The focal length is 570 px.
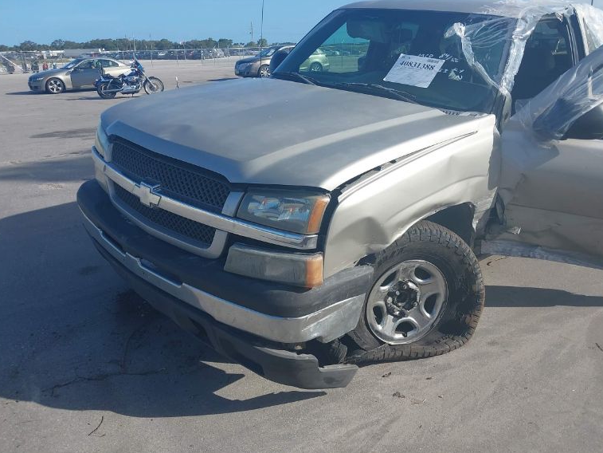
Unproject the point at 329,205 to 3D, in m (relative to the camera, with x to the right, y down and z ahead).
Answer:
(0.12, -0.09, 2.55)

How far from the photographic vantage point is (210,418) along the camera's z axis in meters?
3.01

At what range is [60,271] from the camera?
4.66 meters

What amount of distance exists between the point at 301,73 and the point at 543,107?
6.03ft

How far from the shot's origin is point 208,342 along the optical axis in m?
2.90

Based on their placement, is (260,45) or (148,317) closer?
(148,317)

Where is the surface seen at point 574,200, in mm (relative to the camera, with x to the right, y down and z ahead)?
(1665, -158, 3458)

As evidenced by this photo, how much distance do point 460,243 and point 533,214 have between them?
677mm

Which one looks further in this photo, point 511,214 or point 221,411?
point 511,214

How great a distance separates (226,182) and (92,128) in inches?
416

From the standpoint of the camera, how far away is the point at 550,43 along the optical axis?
4.43m

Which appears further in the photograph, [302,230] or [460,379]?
[460,379]

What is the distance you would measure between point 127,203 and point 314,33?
2450mm

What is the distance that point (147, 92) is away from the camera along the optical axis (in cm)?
2026

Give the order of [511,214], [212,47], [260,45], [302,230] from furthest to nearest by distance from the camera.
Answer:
[212,47], [260,45], [511,214], [302,230]

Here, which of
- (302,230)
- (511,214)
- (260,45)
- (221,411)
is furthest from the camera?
(260,45)

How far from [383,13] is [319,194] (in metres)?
2.57

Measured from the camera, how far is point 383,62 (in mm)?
4219

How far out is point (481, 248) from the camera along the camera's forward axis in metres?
3.90

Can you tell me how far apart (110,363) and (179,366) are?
0.41 meters

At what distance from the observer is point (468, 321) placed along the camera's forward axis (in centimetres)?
352

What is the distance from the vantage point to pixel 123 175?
3266 millimetres

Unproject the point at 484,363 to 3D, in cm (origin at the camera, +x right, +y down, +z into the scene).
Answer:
(113, 84, 351)
